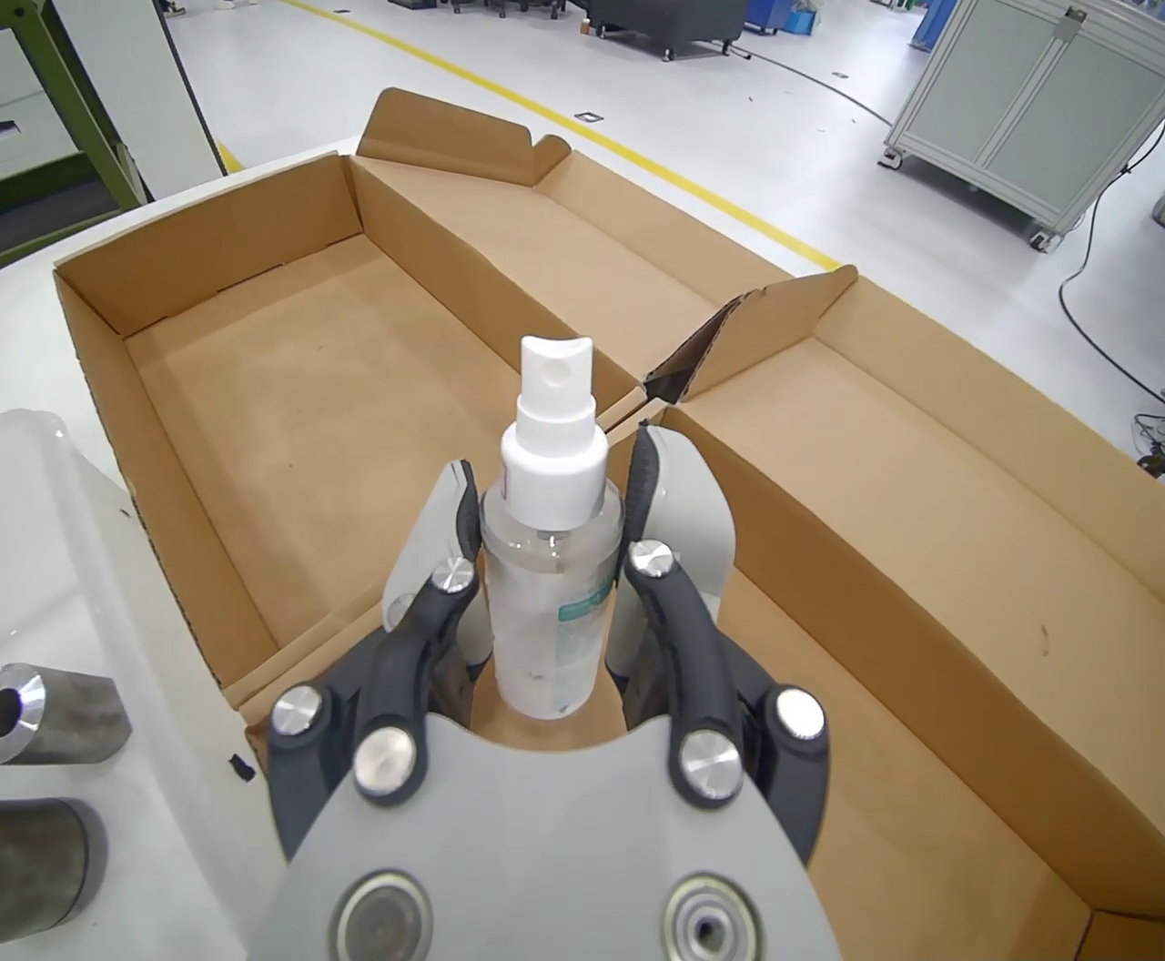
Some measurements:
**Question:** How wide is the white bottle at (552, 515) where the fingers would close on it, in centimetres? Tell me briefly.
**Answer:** 3.5 cm wide.

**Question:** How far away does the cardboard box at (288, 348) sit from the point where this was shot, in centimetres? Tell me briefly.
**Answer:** Estimated at 30.2 cm.

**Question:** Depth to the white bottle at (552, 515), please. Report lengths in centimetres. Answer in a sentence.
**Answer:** It's roughly 10.3 cm from the lens.

